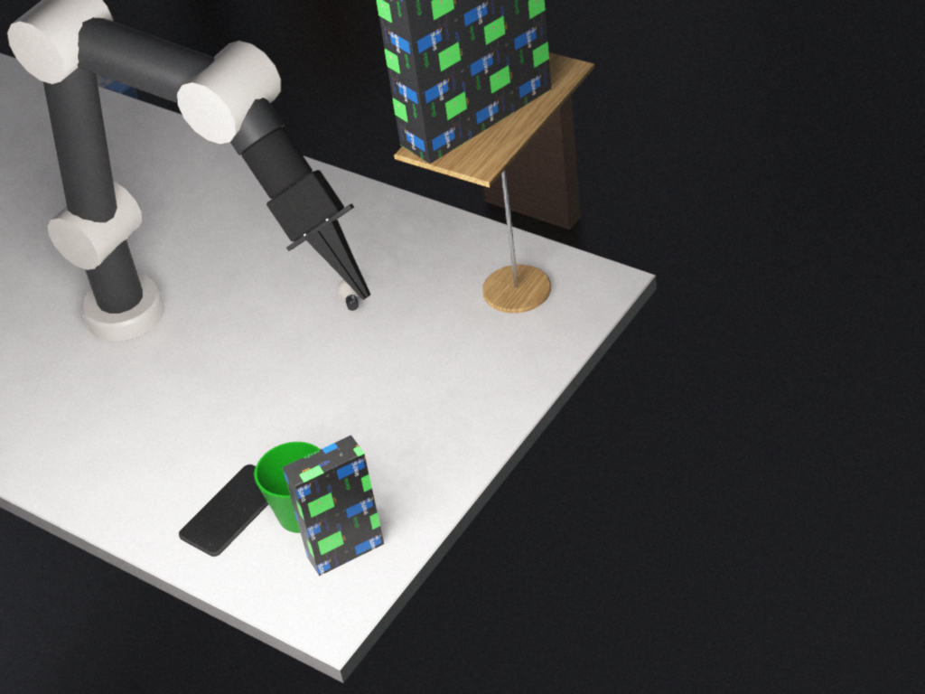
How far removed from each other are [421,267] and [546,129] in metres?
1.31

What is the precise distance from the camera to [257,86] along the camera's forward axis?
2.03m

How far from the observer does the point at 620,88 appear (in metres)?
4.21

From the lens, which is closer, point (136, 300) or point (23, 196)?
point (136, 300)

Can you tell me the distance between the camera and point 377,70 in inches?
172.33

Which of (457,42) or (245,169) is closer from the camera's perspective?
(457,42)

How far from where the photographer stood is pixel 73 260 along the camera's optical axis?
7.563 ft

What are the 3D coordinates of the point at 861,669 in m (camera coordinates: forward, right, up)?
(2.923, 0.694, -0.560)

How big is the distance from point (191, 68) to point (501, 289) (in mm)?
574

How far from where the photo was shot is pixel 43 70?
2.04 m

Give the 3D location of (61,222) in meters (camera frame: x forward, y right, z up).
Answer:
(2.255, -0.538, 0.167)

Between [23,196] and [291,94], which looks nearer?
[23,196]

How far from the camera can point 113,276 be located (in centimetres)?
233.1

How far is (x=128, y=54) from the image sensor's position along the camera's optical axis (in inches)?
79.57

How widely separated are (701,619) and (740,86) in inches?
63.95

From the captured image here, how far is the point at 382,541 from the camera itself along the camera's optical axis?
206.3 cm

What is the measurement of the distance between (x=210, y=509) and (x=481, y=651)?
103.1 centimetres
